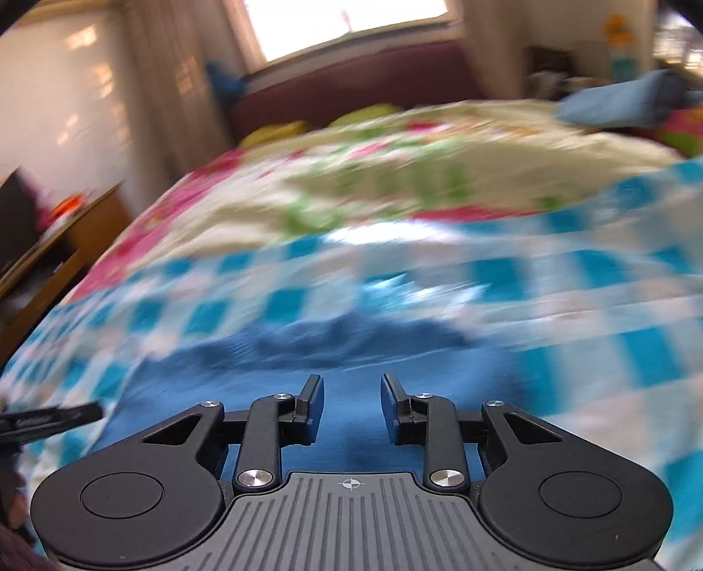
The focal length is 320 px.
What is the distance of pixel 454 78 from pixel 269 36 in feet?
4.376

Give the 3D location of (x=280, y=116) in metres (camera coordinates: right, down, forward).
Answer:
(-0.456, -1.182, 1.808)

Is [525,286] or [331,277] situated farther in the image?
[331,277]

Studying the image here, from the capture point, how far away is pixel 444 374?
0.223 meters

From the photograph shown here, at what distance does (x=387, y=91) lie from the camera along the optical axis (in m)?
1.592

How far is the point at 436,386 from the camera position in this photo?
0.217 metres

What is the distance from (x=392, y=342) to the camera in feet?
0.839

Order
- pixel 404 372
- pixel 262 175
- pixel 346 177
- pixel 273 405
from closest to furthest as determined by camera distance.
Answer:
pixel 273 405, pixel 404 372, pixel 346 177, pixel 262 175

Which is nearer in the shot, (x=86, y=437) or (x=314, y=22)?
(x=86, y=437)

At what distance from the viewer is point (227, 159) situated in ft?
3.456

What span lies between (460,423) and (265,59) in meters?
2.534

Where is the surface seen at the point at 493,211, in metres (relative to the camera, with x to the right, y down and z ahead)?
(0.184, -0.121, 0.392)

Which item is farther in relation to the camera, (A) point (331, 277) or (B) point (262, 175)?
(B) point (262, 175)

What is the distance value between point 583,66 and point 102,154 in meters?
2.874

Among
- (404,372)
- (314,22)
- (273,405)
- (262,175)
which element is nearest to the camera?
(273,405)

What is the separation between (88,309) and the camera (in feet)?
1.618

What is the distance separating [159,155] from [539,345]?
2.567 m

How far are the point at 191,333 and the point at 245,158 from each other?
86.0cm

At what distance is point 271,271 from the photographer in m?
0.410

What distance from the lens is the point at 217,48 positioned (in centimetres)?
164.4

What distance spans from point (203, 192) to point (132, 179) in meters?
1.426

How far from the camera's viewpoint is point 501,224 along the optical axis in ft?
1.189

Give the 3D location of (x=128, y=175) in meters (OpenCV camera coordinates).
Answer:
(-1.496, -0.851, 1.686)
